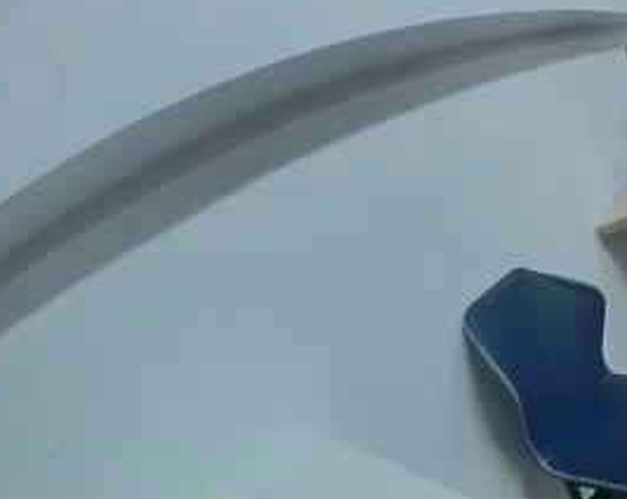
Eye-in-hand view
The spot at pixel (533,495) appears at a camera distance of 772 millimeters.
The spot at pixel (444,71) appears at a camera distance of 1160 millimeters.
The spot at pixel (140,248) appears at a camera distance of 694 millimeters.
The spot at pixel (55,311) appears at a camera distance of 598 millimeters.
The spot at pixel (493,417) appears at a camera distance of 803 millimeters.
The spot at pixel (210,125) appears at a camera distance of 802 millimeters.
